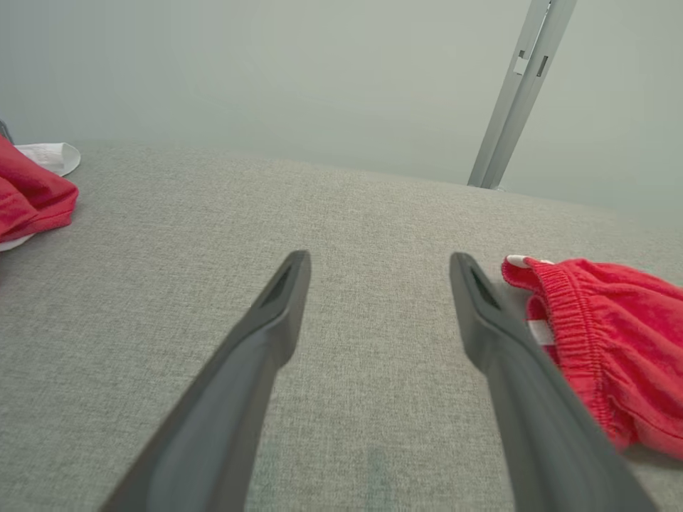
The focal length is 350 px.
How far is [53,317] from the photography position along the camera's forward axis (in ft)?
0.653

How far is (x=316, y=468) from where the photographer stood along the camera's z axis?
15.5 cm

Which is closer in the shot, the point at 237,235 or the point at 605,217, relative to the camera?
the point at 237,235

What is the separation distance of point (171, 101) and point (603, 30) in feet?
2.560

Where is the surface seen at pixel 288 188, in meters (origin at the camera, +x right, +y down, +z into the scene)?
(-0.051, -0.066, 0.338)

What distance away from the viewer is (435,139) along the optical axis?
2.179 feet

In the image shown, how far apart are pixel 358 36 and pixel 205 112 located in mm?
318

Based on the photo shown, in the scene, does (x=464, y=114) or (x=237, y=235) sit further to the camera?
(x=464, y=114)

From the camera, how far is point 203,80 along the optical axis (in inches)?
24.79

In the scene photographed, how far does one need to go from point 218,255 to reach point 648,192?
896 mm

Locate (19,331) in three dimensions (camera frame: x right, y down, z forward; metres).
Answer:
(-0.172, 0.041, 0.190)

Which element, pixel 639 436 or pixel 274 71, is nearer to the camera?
pixel 639 436

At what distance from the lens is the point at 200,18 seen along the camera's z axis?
1.869 feet

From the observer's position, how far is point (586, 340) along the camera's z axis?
0.584ft

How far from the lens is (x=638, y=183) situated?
69.1 centimetres

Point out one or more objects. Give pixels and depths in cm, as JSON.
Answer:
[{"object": "puckered elastic hem", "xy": [568, 312], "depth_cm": 18.6}, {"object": "posts", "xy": [518, 93], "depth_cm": 60.8}]

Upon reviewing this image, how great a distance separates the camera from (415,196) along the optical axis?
0.363 metres

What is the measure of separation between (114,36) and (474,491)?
2.610ft
